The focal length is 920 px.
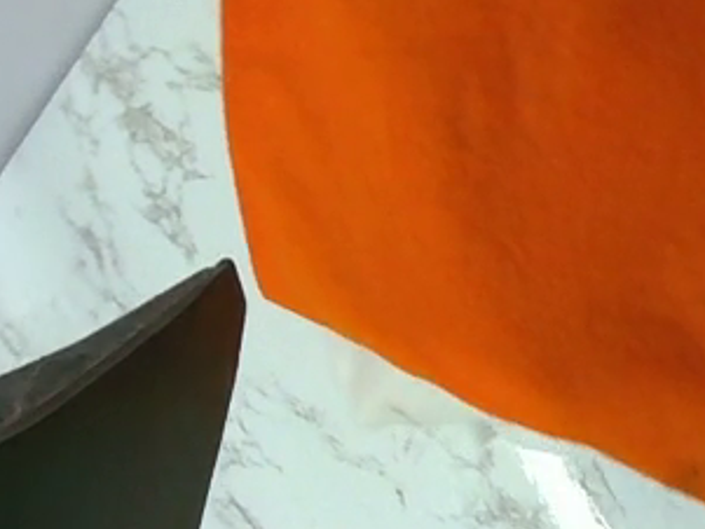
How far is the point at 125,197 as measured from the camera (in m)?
0.551

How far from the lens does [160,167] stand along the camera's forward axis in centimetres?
52.2

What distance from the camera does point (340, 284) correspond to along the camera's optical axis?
0.284 metres

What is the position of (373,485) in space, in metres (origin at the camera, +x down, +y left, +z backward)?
(0.109, -0.012, -0.471)

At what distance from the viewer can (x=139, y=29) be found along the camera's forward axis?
0.503 meters

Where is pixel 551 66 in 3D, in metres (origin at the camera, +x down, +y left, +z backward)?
(-0.045, -0.046, -0.204)

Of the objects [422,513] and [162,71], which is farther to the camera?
[162,71]

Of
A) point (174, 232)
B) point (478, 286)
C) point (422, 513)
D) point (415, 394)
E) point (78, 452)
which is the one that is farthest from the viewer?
point (174, 232)

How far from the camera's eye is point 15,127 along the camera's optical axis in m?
0.596

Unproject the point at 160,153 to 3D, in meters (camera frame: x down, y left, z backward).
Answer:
(-0.062, 0.103, -0.518)

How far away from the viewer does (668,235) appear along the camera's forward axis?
0.183m

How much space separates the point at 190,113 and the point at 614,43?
336 mm

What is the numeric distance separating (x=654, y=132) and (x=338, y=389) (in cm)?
30.7

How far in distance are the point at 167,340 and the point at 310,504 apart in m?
0.400

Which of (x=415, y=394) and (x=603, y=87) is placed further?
(x=415, y=394)

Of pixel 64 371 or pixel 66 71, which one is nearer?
pixel 64 371

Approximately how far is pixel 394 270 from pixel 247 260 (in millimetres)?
245

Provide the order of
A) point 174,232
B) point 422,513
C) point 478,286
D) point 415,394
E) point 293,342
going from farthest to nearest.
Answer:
point 174,232, point 293,342, point 422,513, point 415,394, point 478,286

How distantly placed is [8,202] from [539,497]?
41.4 cm

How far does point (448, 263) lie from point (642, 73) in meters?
0.076

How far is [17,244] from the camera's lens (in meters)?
0.649

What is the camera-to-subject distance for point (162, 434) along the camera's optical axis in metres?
0.126

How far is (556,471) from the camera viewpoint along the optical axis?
15.37 inches
